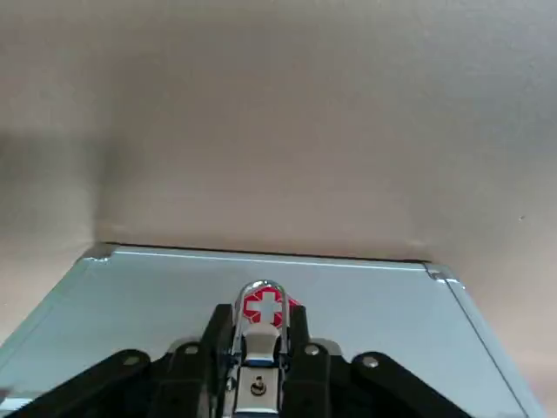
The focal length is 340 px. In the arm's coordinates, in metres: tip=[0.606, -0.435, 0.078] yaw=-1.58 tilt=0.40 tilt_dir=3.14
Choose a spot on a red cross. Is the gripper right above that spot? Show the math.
Red cross: at (262, 307)
Where the gripper would land: (262, 323)
Gap right in the image ≈ -0.002 m
Gap up in the image ≈ -0.010 m, after correcting for the viewing angle (in raw pixels, the point is above the landing spot)
Image right, in the arm's axes = (cos(yaw), sin(yaw)) = (cos(-1.58), sin(-1.58)) = (-0.009, -1.000)
Image up, in the arm's axes = (-sin(yaw), cos(yaw)) = (1.000, -0.009)
Move = gap right × image right + gap up × image up = -0.002 × (-0.009, -1.000) + (-0.010) × (1.000, -0.009) = (-0.010, 0.002) m
Goal = tip + move = (0.606, -0.435) + (-0.010, 0.002) = (0.596, -0.433) m
Distance to move = √((-0.010)² + 0.002²) = 0.010 m
Lined up (within 0.02 m)? 0.010 < 0.02, so yes
